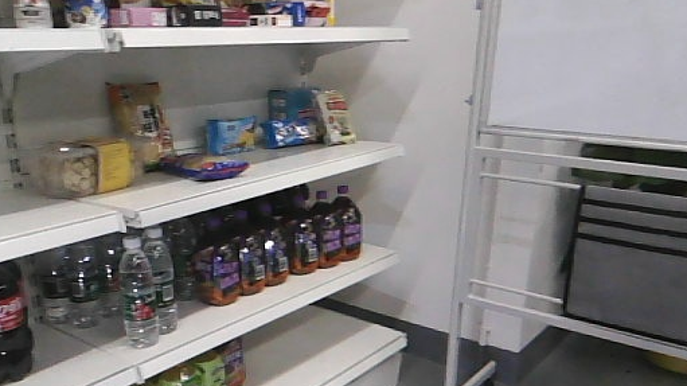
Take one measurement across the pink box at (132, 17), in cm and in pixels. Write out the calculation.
Physical span ≈ 9.3 cm
Edge pixels: (110, 17), (166, 17)
Apparent span = 166 - 110 = 56 px
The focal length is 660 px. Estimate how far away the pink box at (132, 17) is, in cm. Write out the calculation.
Distance from the camera = focal length * physical span / apparent span = 660 * 9.3 / 56 = 109.6 cm
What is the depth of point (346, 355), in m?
1.819
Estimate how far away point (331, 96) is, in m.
1.799
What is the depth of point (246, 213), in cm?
155.8
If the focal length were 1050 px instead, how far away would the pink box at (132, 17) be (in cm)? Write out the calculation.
Distance from the camera = focal length * physical span / apparent span = 1050 * 9.3 / 56 = 174.4 cm
